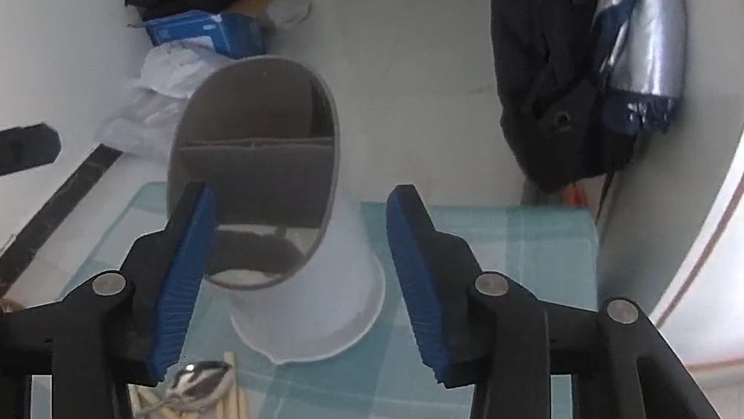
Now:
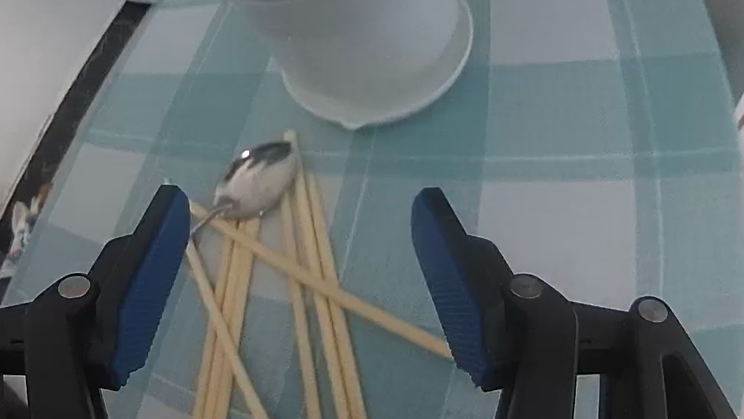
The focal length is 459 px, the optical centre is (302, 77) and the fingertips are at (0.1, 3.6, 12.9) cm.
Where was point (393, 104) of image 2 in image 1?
[311, 350]
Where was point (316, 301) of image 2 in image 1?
out of view
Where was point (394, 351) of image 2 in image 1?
out of view
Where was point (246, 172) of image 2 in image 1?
[190, 380]
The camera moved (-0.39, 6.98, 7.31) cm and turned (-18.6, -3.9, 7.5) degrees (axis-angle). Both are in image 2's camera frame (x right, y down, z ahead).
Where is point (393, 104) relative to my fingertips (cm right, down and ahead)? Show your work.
Same point in image 1: (311, 350)
Lens distortion: too large to triangulate
Depth ≈ 22.6 cm
Right of the camera = (x - centre x) × depth / focal length = (393 - 302) × 22.6 / 459 = 4.5 cm
Down from the camera = (y - centre y) × depth / focal length = (104 - 77) × 22.6 / 459 = 1.3 cm
From the fingertips = (right, down, depth) - fingertips = (4.5, 1.3, 22.6) - (0.1, 3.6, 12.9) = (4.4, -2.3, 9.7) cm
Would the fingertips close on that exact spot? no
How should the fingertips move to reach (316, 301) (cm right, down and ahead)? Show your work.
Same point in image 1: out of view, so can't triangulate
Depth ≈ 19.3 cm
Right of the camera ≈ 0.6 cm
Down from the camera ≈ 10.3 cm
From the fingertips = (right, down, depth) - fingertips = (0.6, 10.3, 19.3) - (0.1, 3.6, 12.9) = (0.5, 6.7, 6.4) cm
Would the fingertips close on that exact spot? no
